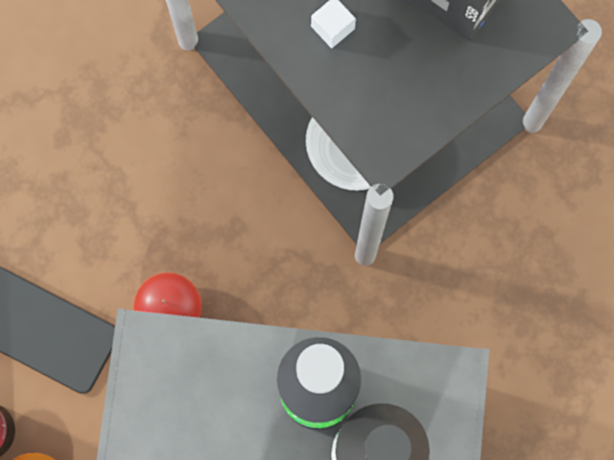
Please verify whether the lens is less than 0.59 meters from the block near (333, 22). True or false?
Answer:
false
Estimate the distance between the camera and the bottle near (318, 382).
Answer:
0.83 meters
From where this photo was taken, how far away is the spot at pixel (141, 265)?
Answer:
1.36 meters
Which is closest to the camera between the spot at pixel (535, 105) and the spot at pixel (483, 46)?
Answer:
the spot at pixel (483, 46)
what is distance of the spot at pixel (184, 43) to the camera
Answer:
1.38 meters
